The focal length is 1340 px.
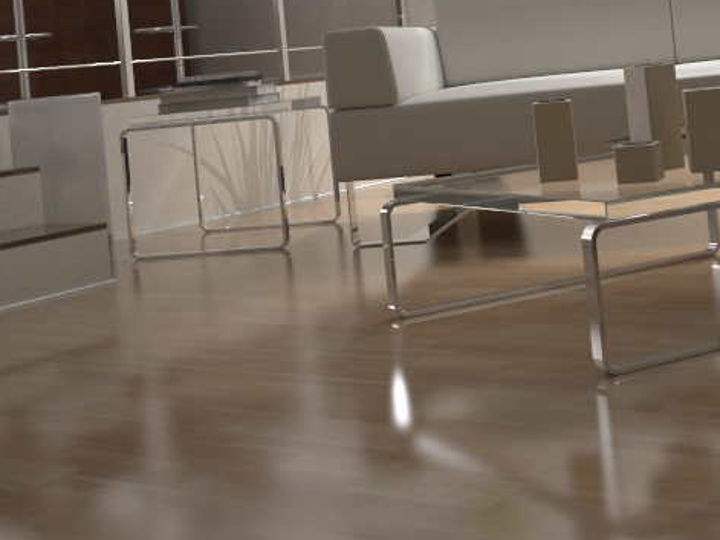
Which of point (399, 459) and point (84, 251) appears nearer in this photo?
point (399, 459)

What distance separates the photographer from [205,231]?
4389 mm

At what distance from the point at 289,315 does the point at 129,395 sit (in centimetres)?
58

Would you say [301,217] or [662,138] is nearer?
[662,138]

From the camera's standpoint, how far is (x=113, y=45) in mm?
6029

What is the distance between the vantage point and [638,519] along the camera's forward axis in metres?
1.41

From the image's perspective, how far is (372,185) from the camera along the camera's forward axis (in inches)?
213

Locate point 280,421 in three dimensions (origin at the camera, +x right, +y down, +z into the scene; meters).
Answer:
(-0.11, 0.20, 1.96)

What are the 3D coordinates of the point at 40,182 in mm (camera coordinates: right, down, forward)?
(-838, -234, 3618)

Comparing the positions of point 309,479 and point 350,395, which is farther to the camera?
point 350,395

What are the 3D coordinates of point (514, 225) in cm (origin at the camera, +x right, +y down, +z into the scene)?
(43, -12, 374)

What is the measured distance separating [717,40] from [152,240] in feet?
6.07

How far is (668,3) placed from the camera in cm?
380

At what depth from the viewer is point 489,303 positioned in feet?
8.67

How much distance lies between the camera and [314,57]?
19.6 ft

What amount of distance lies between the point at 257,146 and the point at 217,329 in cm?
231

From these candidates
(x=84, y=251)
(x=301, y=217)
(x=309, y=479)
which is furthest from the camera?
(x=301, y=217)

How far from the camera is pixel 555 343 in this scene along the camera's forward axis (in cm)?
223

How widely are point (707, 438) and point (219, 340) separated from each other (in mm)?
1165

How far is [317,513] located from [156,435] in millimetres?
475

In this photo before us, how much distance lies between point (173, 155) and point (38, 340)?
1.90 m

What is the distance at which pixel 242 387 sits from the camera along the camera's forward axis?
7.17ft

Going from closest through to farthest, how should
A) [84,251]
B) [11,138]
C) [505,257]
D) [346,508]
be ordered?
1. [346,508]
2. [505,257]
3. [84,251]
4. [11,138]
